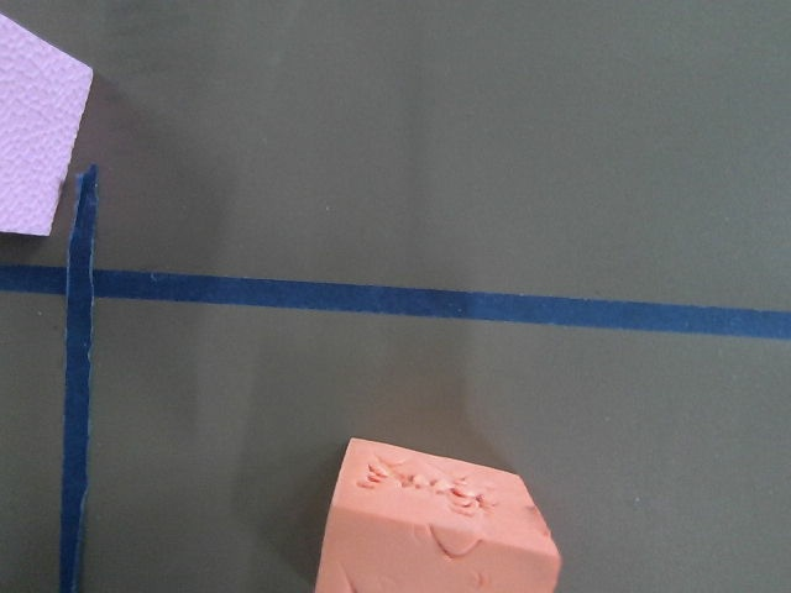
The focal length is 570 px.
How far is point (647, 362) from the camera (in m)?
0.204
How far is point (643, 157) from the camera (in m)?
0.200
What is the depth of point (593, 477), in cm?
20.7
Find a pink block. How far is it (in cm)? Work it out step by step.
Location: (418, 521)
Edge pixels: (329, 514), (558, 552)
Size in pixels = sqrt((558 - 329)^2 + (552 - 514)^2) = 232 px
Actual size ≈ 6.0 cm
Depth = focal length * actual size / size in pixels = 570 * 6.0 / 232 = 14.7 cm
